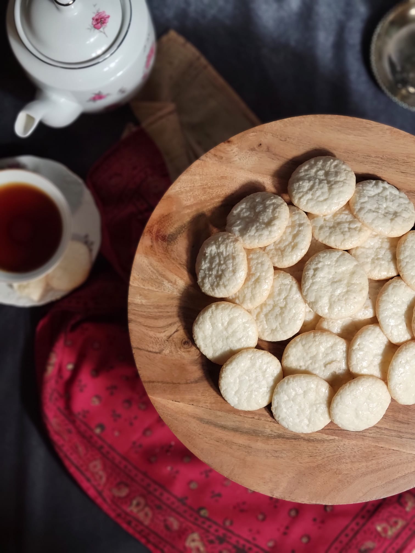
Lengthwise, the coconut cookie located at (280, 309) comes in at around 0.050 metres.
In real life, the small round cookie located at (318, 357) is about 0.047 metres long.
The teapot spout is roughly 0.026 metres across.
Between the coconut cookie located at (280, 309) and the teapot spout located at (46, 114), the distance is 0.236 metres.
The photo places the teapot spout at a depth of 0.531 metres.
